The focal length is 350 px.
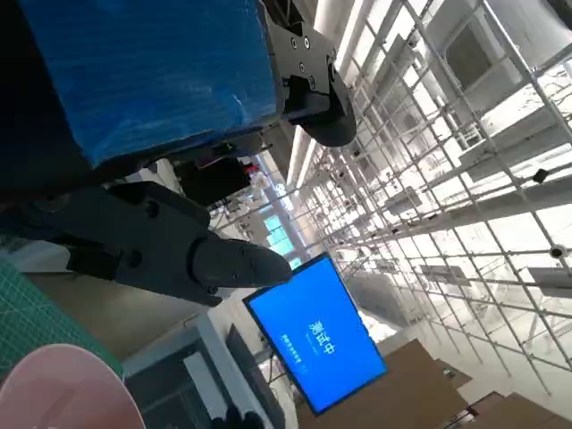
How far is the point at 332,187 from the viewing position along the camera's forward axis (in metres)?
5.78

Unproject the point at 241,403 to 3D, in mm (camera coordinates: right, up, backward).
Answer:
(-128, -557, -1038)

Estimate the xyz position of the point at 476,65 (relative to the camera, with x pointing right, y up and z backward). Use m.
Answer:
(1.499, 1.180, -2.711)

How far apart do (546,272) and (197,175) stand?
313.7 cm

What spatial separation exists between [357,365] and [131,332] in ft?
4.21

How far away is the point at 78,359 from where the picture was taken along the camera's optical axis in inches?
12.78

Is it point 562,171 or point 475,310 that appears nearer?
point 562,171

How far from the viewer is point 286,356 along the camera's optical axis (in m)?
1.16

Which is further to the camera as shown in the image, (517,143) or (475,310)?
(475,310)

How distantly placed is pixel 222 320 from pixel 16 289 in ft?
2.56

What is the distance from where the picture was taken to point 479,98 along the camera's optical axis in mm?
2866

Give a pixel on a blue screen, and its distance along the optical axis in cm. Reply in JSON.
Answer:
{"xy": [315, 343], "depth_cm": 117.6}

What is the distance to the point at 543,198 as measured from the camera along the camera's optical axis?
2.68m

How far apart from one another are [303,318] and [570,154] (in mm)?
2537

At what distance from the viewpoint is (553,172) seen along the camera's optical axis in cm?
261.4

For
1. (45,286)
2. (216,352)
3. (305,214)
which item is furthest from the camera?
(305,214)

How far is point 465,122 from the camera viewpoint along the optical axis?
3.16m

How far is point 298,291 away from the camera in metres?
1.16
